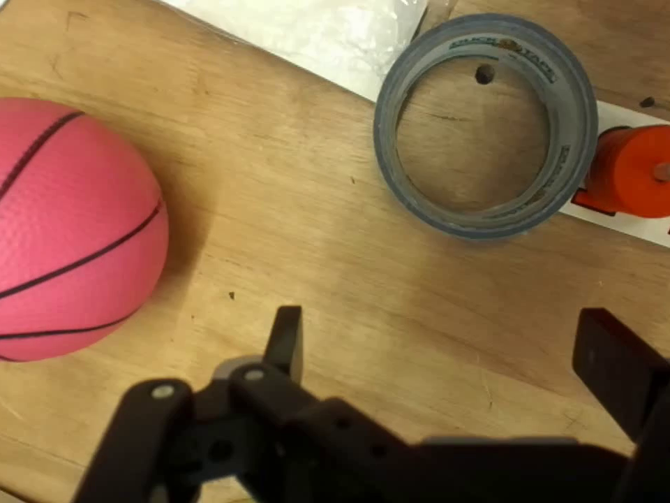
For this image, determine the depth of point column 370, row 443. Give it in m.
The camera is 0.086 meters from point column 370, row 443.
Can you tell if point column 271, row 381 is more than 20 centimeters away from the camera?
No.
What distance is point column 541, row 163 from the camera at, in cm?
24.9 centimeters.
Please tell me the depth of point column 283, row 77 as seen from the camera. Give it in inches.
Point column 283, row 77 sits about 10.3 inches away.
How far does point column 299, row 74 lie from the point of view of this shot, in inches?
10.3 inches or so.
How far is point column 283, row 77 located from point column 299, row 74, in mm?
Around 9 millimeters.
